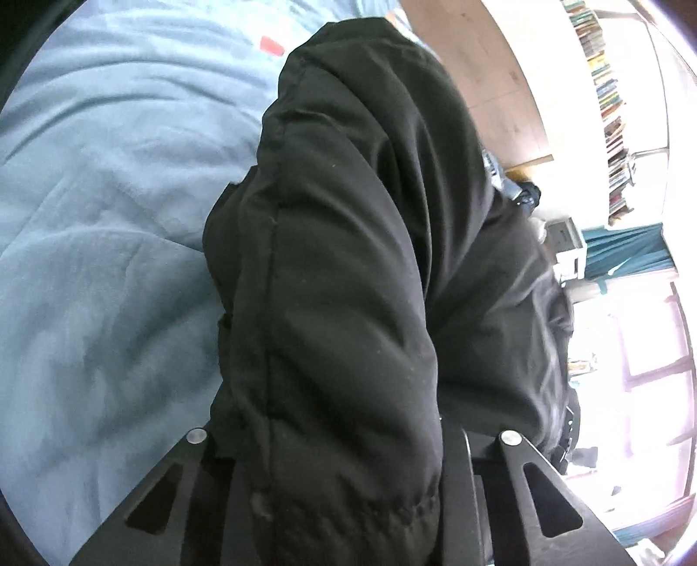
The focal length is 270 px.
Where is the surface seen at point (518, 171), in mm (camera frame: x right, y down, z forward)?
(990, -736, 1252)

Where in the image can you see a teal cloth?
(627, 257)

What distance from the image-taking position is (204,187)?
0.485ft

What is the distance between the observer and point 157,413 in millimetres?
77

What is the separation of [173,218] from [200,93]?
0.401 ft

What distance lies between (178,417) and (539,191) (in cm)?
191.1

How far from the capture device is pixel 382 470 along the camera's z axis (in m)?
0.049

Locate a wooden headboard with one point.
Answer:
[488,74]

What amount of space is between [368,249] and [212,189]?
14.5cm

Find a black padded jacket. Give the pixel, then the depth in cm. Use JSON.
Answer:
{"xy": [349, 283], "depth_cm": 5.9}

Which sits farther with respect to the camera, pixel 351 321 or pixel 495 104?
pixel 495 104

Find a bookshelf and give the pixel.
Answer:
[610, 109]

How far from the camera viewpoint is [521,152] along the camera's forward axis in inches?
45.39

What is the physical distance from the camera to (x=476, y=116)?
1.057 meters

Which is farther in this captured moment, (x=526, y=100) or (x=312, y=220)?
(x=526, y=100)

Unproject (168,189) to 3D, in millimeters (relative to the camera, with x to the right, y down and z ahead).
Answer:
(-120, -68, 133)

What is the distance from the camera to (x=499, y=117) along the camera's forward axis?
1.021 m

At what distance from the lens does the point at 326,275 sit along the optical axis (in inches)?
2.34

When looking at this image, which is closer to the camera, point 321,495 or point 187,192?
point 321,495

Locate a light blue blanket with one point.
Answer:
(100,261)

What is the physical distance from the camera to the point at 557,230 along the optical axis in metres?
1.494

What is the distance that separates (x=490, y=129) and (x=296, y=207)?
60.79 inches
